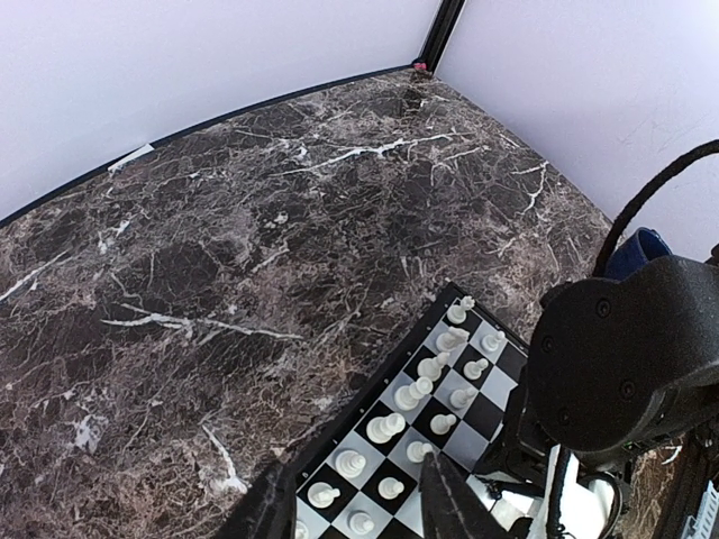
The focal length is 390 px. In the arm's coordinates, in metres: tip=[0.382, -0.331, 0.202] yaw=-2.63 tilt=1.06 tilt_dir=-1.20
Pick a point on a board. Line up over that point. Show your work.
Board: at (396, 517)
Spot straight below the gripper: (293, 496)
Offset right in the picture ≈ 0.070 m
Offset up in the picture ≈ -0.014 m
Picture right, in the arm's axes = (cos(yaw), sin(yaw)) = (cos(-2.63), sin(-2.63)) = (-0.872, -0.490)
Picture up, in the arm's axes = (-sin(yaw), cos(yaw)) = (0.490, -0.872)
Move = offset right * picture right + offset up * picture up = 0.070 * (-0.872, -0.490) + (-0.014) * (0.490, -0.872) = (-0.068, -0.022) m
Target = tip + move = (0.382, -0.331) + (-0.068, -0.022) = (0.314, -0.353) m
Distance to move = sqrt((-0.068)^2 + (-0.022)^2) = 0.071 m
Lined up before the move (within 0.02 m)? 0.071 >= 0.02, so no
